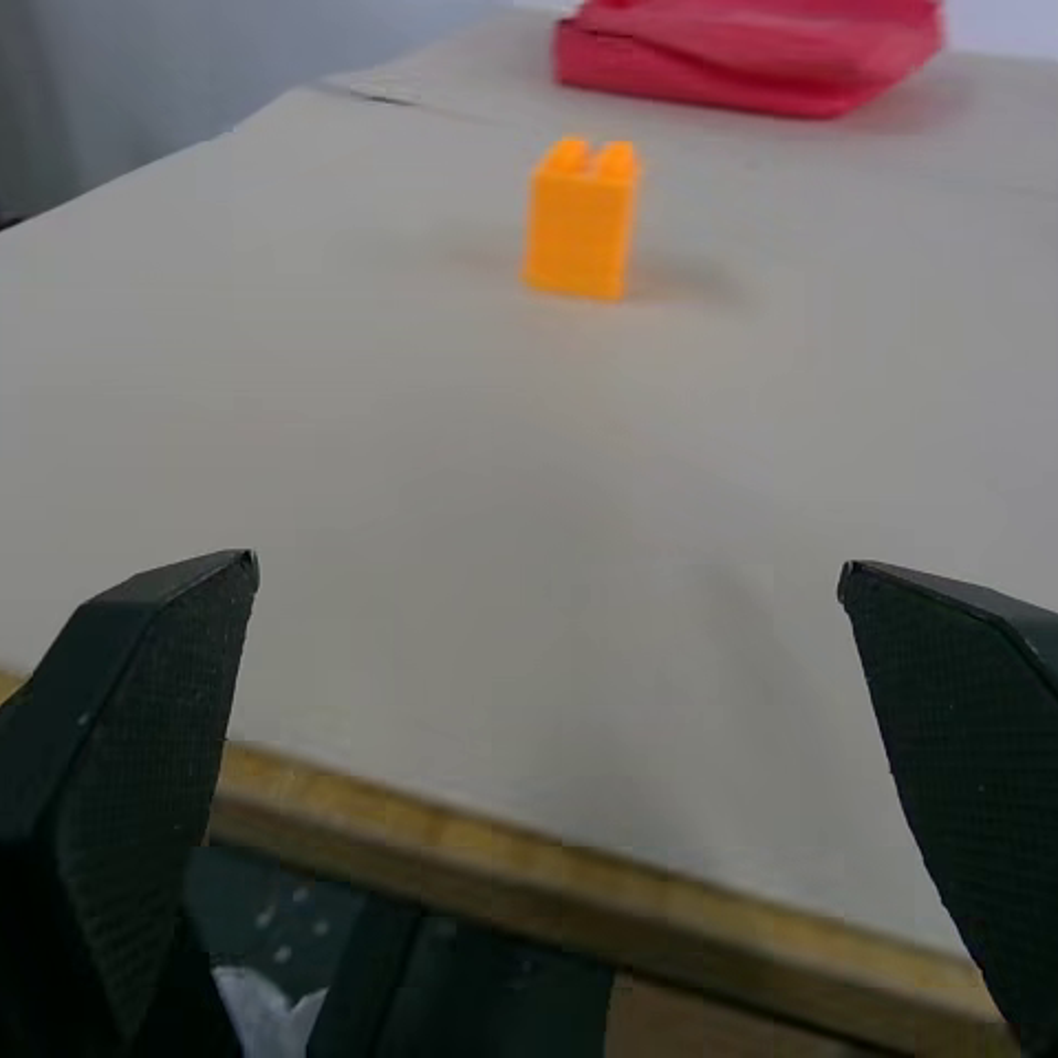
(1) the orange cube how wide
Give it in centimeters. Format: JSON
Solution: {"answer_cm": 3.1}
